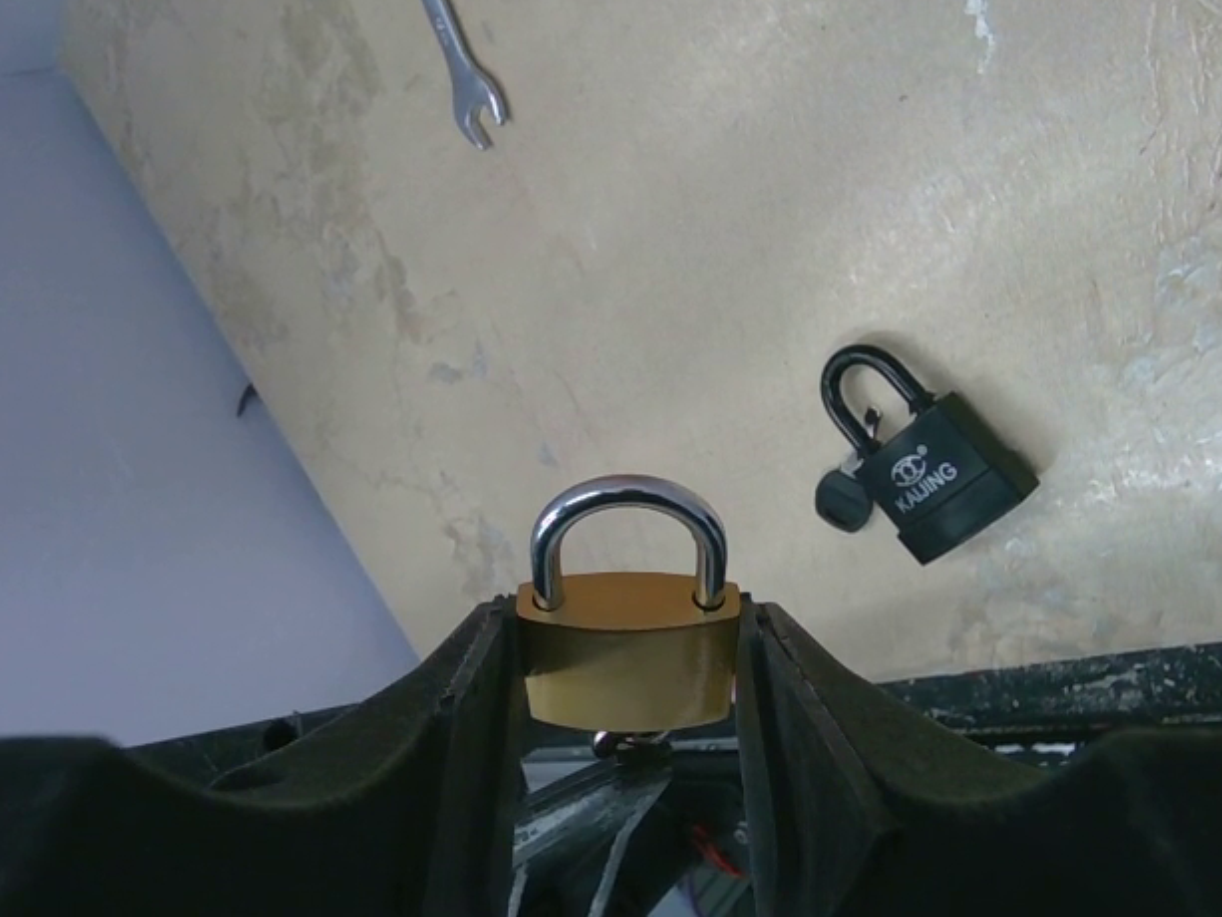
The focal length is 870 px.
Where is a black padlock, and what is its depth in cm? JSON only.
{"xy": [943, 479], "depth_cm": 32.3}
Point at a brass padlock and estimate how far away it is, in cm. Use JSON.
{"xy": [626, 632], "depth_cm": 14.1}
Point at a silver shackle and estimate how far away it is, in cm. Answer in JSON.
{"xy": [620, 489], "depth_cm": 14.1}
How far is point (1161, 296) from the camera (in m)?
0.274
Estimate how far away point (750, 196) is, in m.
0.357
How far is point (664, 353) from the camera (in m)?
0.425
